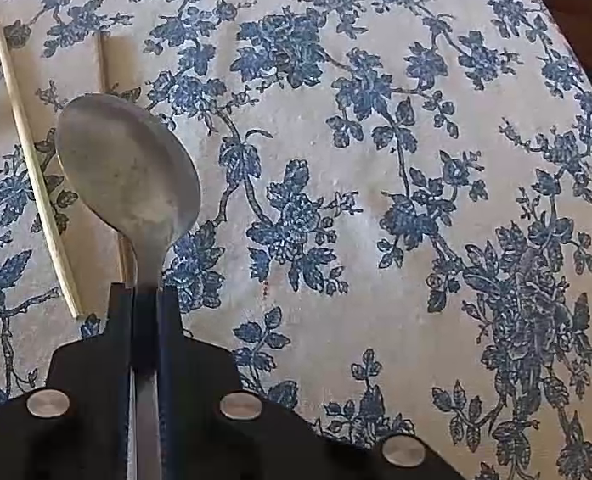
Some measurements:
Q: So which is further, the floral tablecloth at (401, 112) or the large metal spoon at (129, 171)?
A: the floral tablecloth
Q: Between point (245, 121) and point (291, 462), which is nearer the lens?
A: point (291, 462)
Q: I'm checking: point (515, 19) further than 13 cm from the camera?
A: yep
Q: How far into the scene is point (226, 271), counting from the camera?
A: approx. 18.9 cm
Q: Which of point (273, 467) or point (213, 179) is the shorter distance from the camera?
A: point (273, 467)
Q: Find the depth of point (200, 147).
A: approx. 21.7 cm
